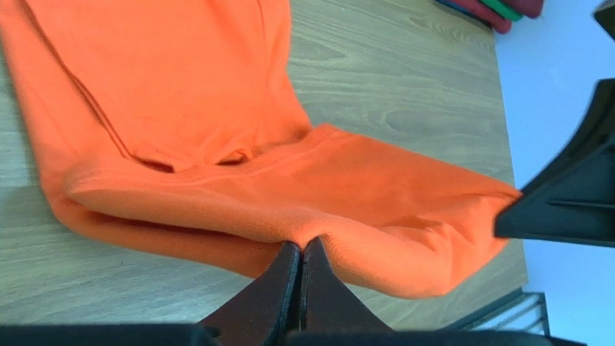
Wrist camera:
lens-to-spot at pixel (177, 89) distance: 13.1 inches
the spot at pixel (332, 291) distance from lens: 3.7 inches
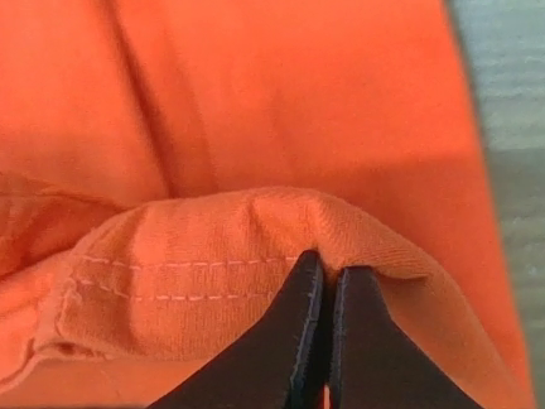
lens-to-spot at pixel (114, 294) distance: 6.9 inches
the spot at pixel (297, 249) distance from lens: 6.0 inches
